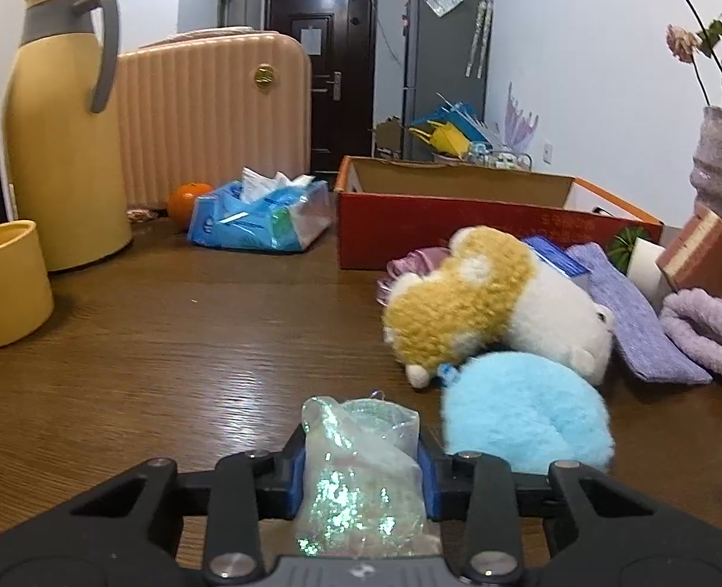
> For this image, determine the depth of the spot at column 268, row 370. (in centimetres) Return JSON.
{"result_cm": 26.1}
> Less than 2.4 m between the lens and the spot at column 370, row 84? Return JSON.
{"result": false}
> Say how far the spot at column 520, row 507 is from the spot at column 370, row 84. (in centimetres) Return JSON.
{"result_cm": 482.1}
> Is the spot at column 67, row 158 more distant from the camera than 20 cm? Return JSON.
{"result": true}
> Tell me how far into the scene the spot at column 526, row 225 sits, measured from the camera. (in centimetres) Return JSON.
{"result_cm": 37.8}
